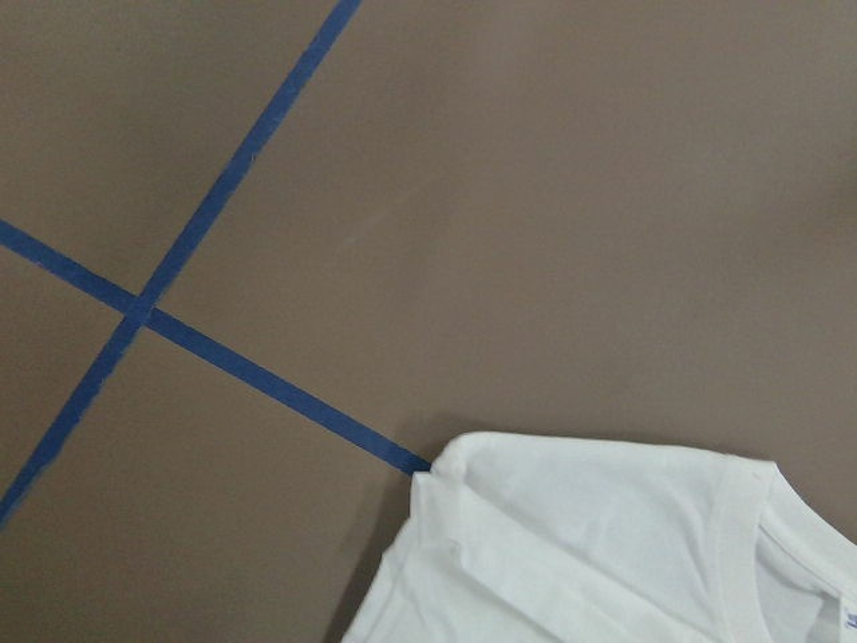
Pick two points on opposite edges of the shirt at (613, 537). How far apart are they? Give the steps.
True size ~ 22.6 cm
Endpoints: (397, 537), (844, 537)
Apparent size = 844 - 397 = 447 px
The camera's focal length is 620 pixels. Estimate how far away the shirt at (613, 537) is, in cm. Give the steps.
Distance from the camera = focal length * true size / apparent size = 620 * 22.6 / 447 = 31.3 cm
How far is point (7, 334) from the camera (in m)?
0.272
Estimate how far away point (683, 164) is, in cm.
33.4
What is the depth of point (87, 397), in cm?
27.4
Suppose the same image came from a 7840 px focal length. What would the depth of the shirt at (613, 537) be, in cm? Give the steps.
Distance from the camera = focal length * true size / apparent size = 7840 * 22.6 / 447 = 396.4 cm
